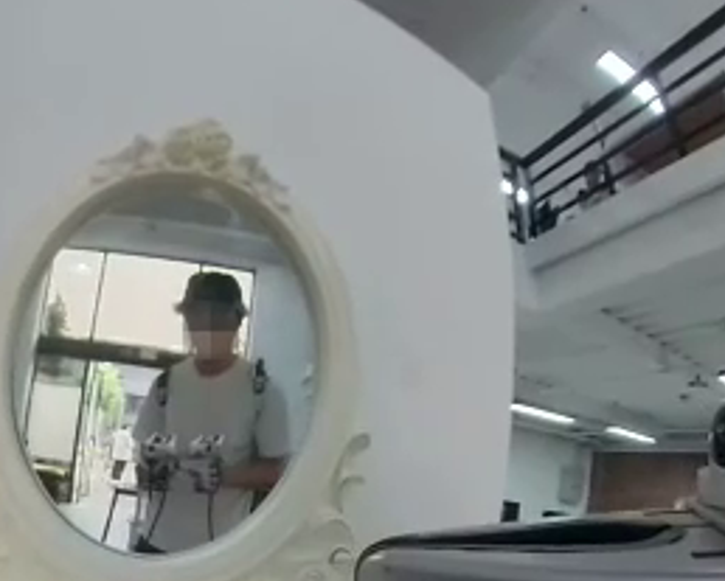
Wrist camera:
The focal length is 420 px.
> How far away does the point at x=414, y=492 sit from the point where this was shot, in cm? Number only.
67.0
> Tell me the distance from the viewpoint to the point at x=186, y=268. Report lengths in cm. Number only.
63.9
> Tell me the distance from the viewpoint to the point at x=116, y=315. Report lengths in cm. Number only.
55.9
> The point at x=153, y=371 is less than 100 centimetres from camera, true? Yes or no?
Yes
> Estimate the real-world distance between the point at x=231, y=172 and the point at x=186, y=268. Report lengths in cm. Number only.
16.2
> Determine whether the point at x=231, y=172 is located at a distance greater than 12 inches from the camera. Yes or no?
Yes
